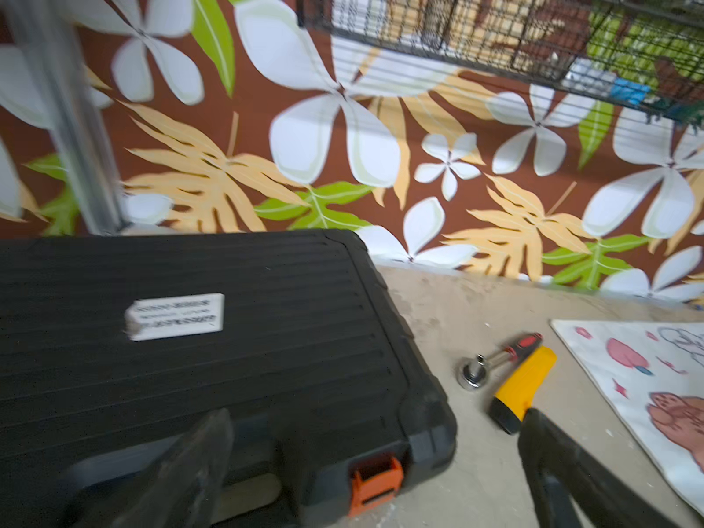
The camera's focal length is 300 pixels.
Pixel x=216, y=398 or the white label at pixel x=174, y=316: which one is farther away from the camera? Answer: The white label at pixel x=174, y=316
Let me know the depth of the black case at pixel x=276, y=283. Answer: 29.4 cm
Which is nearer in depth, pixel x=588, y=346 or pixel x=31, y=297? Answer: Pixel x=31, y=297
